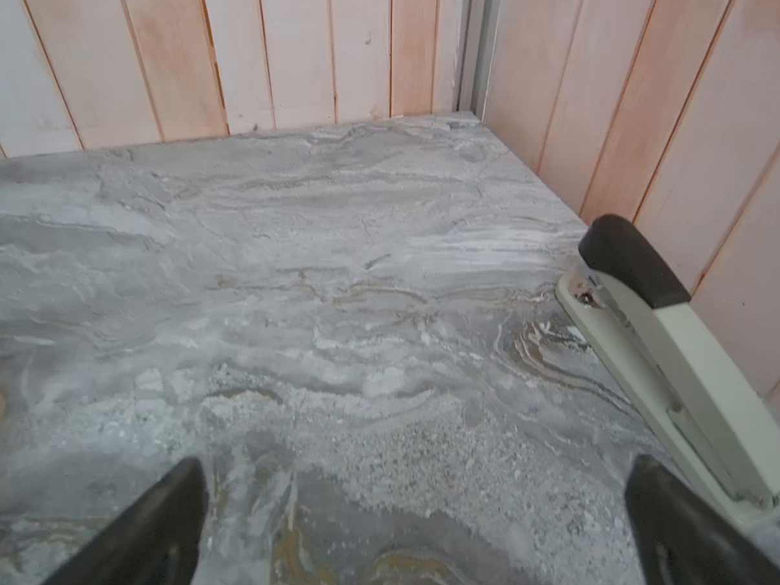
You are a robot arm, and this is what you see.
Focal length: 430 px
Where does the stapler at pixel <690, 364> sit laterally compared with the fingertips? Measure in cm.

From here, 13 centimeters right.

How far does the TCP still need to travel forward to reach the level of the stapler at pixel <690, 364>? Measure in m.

About 0.10 meters, forward only.

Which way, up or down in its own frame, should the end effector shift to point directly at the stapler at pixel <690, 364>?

It's down.

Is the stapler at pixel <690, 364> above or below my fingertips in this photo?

The stapler at pixel <690, 364> appears above the fingertips in the photo.

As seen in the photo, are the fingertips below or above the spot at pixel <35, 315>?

The fingertips appear below the spot at pixel <35, 315> in the photo.

